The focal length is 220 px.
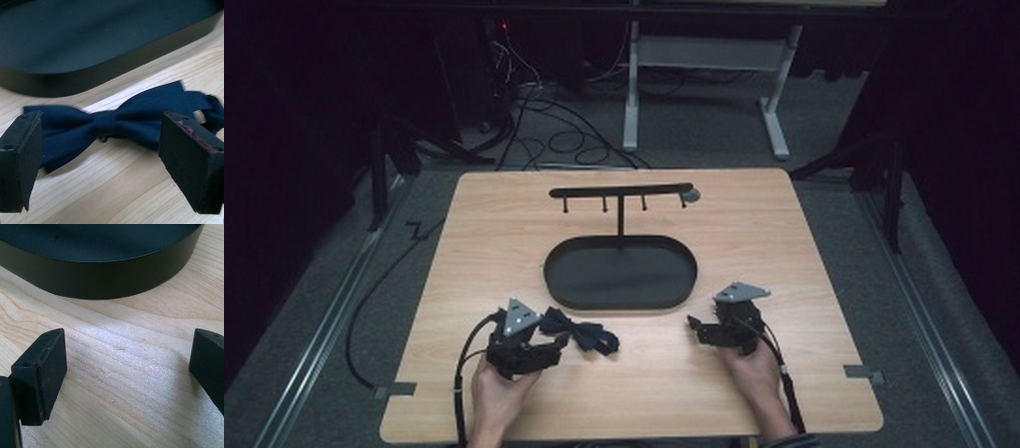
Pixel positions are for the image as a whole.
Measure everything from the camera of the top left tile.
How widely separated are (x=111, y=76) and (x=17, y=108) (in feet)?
0.276

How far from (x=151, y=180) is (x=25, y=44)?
164 millimetres

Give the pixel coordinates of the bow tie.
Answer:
(119, 121)

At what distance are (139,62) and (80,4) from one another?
110 mm

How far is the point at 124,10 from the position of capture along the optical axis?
0.258 meters

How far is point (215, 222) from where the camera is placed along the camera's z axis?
0.148 m

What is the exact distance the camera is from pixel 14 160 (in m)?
0.063

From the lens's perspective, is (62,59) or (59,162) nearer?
(59,162)

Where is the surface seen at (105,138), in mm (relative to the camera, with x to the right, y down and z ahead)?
(-5, 20, 166)

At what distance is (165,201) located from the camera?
0.149m

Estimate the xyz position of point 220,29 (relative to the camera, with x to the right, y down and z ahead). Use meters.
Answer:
(0.121, -0.093, 0.268)

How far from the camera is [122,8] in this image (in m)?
0.259

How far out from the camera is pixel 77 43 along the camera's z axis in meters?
0.216

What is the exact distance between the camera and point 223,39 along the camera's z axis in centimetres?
25.9

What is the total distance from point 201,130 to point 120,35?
174 mm

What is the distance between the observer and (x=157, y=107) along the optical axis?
0.489 ft

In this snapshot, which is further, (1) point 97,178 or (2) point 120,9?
(2) point 120,9

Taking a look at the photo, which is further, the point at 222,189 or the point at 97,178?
the point at 97,178
